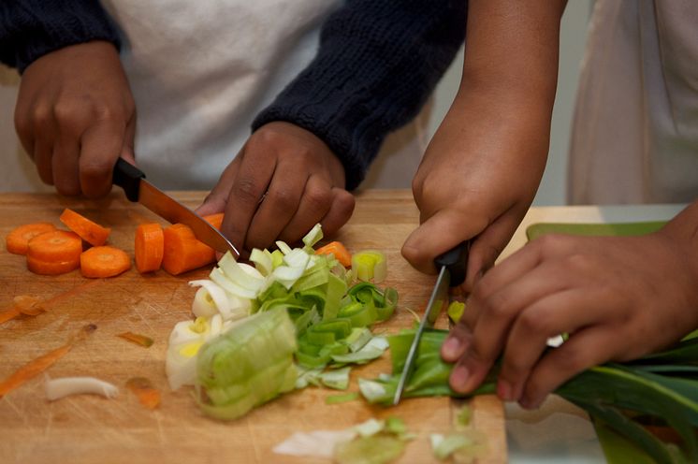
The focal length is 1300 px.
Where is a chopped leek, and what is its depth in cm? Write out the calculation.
Pixel: (247, 365)
Endpoints: (202, 409), (291, 322)
Apparent size = √((291 - 202)² + (409 - 322)²) = 124 px
Actual size ≈ 6.1 cm
Depth = focal length × actual size / apparent size = 1300 × 6.1 / 124 = 64.0 cm
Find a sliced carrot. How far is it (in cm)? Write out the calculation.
Pixel: (53, 253)
Endpoints: (26, 260), (81, 245)
Apparent size = √((81 - 26)² + (260 - 245)²) = 57 px
Actual size ≈ 3.3 cm
Depth = focal length × actual size / apparent size = 1300 × 3.3 / 57 = 75.3 cm
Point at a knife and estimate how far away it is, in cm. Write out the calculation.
Pixel: (436, 302)
Endpoints: (393, 403), (466, 240)
Apparent size = √((466 - 393)² + (403 - 240)²) = 179 px
Actual size ≈ 9.4 cm
Depth = focal length × actual size / apparent size = 1300 × 9.4 / 179 = 68.3 cm
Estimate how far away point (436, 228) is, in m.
0.683
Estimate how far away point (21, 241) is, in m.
0.777
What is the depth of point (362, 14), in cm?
83.4
